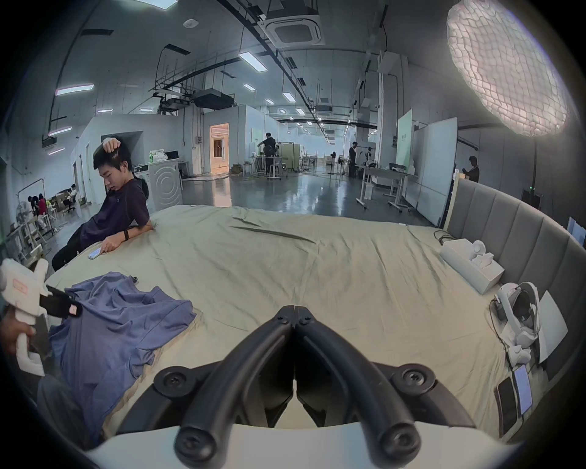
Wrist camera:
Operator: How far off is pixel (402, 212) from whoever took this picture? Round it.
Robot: The depth is 2.9 m.
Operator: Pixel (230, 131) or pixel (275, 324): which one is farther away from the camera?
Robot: Pixel (230, 131) is the more distant one.
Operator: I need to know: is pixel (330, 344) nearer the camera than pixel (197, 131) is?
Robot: yes
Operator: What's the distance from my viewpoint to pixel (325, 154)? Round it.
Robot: That's 6.2 m.
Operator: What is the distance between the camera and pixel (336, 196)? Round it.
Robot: Roughly 3.6 m.
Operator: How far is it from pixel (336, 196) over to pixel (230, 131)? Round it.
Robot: Roughly 5.6 m in a straight line.
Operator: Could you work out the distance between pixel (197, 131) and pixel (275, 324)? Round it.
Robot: Just about 8.4 m.
